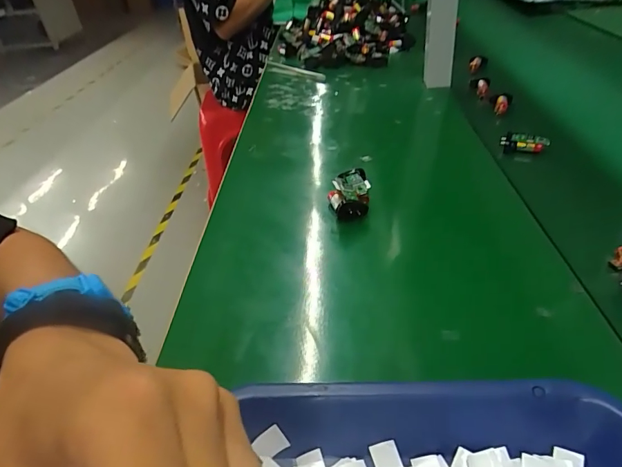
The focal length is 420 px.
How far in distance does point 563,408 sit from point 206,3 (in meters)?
1.25

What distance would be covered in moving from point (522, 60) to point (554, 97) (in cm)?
13.4

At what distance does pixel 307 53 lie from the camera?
92.5 cm

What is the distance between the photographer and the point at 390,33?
953 mm

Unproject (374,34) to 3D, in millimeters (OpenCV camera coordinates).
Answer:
(140, -436, 923)

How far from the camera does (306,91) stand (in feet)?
2.49

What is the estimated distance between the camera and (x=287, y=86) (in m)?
0.78

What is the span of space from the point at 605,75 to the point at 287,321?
0.89 meters

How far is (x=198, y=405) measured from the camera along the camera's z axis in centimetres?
11.8

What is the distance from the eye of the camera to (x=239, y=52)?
132.0 centimetres

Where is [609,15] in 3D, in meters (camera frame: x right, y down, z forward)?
(0.719, -0.525, 1.016)

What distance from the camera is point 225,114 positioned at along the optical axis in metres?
1.46

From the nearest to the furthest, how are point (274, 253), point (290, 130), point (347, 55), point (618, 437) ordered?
point (618, 437)
point (274, 253)
point (290, 130)
point (347, 55)

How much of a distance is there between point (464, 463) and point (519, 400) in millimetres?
48

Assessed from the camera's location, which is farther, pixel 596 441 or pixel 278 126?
pixel 278 126

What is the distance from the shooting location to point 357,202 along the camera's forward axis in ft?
1.43

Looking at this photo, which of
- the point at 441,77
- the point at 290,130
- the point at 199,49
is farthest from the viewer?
the point at 199,49

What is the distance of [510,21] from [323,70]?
621 mm

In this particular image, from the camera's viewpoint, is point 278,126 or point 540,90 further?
point 540,90

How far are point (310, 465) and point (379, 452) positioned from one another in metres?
0.04

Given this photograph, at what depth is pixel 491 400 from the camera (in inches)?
9.71

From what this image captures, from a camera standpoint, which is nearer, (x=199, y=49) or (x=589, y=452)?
(x=589, y=452)

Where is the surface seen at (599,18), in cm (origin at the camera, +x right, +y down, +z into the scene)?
(69.3, -51.6, 101.5)
